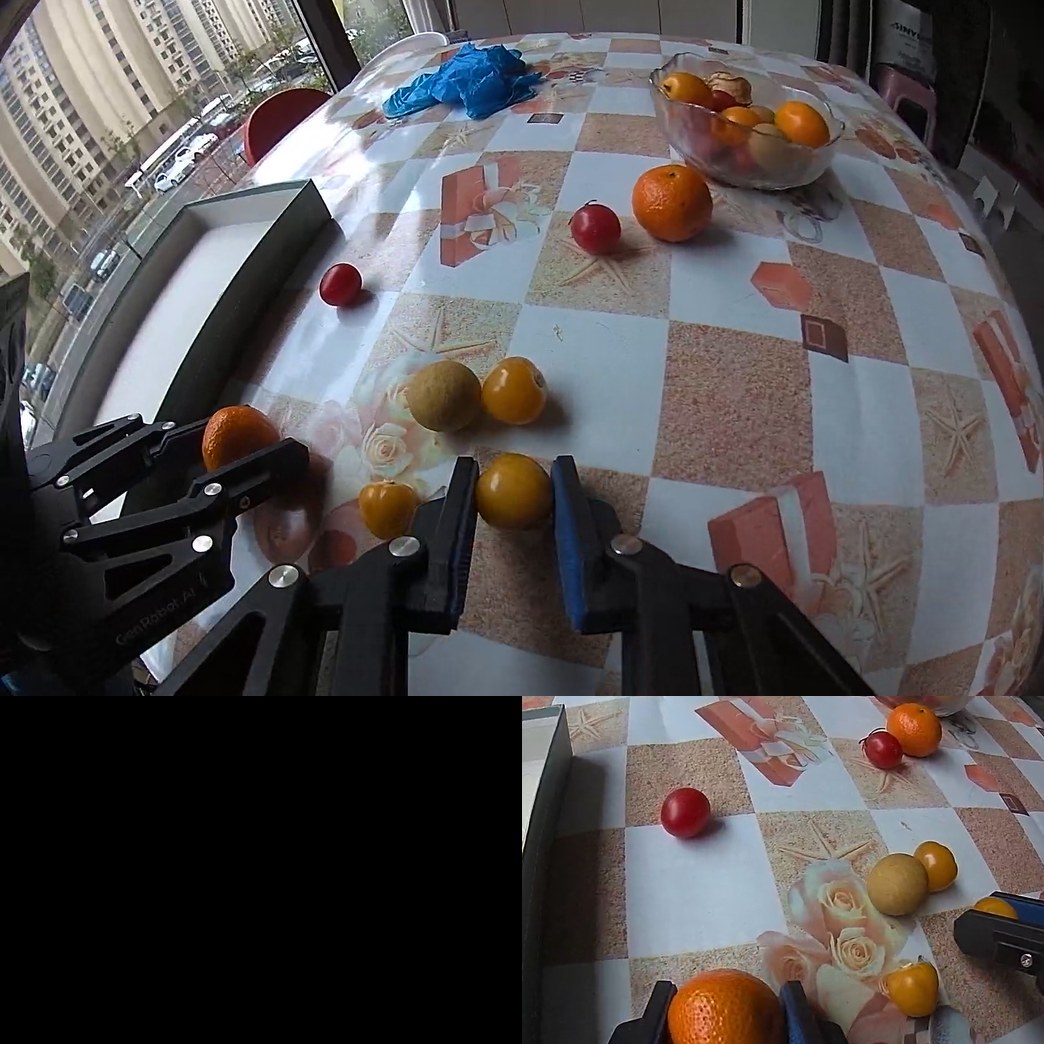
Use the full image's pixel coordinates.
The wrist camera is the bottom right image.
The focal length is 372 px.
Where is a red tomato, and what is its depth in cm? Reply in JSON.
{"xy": [686, 811], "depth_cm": 15.5}
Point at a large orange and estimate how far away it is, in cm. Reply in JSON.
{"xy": [726, 1033], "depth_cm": 8.8}
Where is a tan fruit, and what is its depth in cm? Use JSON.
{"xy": [897, 884], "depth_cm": 13.7}
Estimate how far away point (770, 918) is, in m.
0.15
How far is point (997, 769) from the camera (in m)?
0.23
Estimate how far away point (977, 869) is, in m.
0.17
